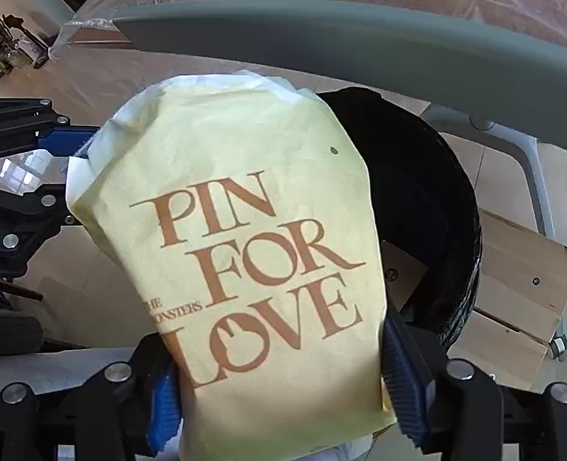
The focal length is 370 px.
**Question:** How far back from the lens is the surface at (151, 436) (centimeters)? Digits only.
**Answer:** 6.6

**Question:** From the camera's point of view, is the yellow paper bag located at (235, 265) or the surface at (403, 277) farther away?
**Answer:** surface at (403, 277)

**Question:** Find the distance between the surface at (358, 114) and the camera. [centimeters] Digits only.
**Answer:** 25.6

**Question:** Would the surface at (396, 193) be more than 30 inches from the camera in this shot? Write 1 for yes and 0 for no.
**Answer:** 0

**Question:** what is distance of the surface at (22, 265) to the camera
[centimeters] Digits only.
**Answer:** 12.6

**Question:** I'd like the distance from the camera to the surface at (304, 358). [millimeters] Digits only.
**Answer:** 93

